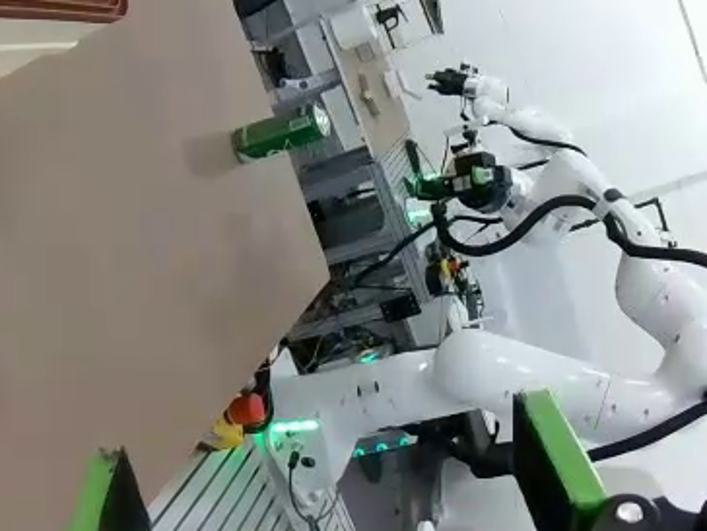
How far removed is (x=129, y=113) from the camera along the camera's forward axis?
0.728m

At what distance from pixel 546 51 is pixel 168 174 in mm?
4061

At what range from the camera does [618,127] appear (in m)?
4.381

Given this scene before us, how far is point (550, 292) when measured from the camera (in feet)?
9.832

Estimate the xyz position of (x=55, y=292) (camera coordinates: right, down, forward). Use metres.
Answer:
(-0.246, 0.023, 0.543)

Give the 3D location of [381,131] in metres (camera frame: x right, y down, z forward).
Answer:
(0.123, -0.567, 2.931)

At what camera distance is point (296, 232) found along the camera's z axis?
3.730 ft

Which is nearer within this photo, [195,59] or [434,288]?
[195,59]

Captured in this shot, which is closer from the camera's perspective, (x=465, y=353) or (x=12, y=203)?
(x=12, y=203)

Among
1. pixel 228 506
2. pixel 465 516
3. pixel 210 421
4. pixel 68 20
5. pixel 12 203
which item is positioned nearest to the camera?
pixel 68 20

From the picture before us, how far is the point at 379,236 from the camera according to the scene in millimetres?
2983

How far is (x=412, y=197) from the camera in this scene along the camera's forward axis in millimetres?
3062

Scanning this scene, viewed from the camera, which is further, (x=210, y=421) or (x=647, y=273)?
(x=647, y=273)

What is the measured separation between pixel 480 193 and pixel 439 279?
194.6 centimetres

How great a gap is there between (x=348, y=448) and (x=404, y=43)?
245.6cm

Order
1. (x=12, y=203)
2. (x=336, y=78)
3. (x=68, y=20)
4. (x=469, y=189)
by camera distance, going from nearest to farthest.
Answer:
(x=68, y=20)
(x=12, y=203)
(x=469, y=189)
(x=336, y=78)

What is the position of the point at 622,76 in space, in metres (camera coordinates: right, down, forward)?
(1.778, -1.220, 4.270)

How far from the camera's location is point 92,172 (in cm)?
63.5

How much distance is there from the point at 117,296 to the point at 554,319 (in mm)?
2623

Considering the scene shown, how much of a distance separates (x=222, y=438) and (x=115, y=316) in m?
0.336

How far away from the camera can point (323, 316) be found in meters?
3.299

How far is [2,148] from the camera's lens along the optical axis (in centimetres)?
51.8

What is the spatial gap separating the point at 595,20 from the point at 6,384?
14.724 ft
